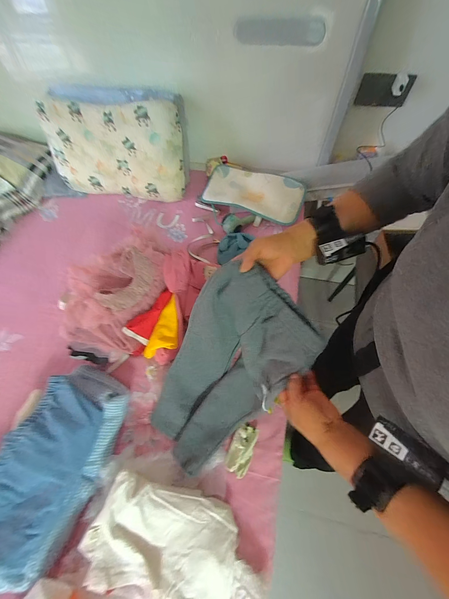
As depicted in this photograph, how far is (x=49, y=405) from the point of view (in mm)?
559

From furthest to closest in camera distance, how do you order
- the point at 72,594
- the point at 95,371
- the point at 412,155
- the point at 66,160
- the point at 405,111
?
the point at 66,160 > the point at 405,111 > the point at 95,371 > the point at 72,594 > the point at 412,155

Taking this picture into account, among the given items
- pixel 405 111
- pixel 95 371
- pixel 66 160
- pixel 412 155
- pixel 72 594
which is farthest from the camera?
pixel 66 160

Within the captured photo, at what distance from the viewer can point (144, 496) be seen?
491mm

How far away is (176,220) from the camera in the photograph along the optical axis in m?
0.983

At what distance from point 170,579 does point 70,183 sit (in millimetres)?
1352

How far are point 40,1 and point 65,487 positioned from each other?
1.807 metres

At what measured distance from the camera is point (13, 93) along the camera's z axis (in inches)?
36.11

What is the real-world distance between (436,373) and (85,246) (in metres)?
1.107

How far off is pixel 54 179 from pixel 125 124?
478 millimetres

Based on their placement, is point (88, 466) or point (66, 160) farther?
point (66, 160)

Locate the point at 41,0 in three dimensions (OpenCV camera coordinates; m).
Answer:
(-0.775, -1.268, 0.972)

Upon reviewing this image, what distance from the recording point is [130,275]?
0.629 metres

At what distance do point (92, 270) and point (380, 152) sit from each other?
3.830 feet

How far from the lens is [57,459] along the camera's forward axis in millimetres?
523

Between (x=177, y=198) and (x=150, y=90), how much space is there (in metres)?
0.369

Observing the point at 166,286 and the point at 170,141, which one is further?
the point at 170,141

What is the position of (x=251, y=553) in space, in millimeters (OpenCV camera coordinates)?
(57, 543, 490)

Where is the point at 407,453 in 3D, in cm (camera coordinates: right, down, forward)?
(19.8, 16.7, 24.9)

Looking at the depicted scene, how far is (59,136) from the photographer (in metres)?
0.906

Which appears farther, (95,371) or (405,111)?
(405,111)

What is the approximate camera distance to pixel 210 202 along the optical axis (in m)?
0.970

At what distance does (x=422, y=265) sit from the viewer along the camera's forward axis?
0.198m
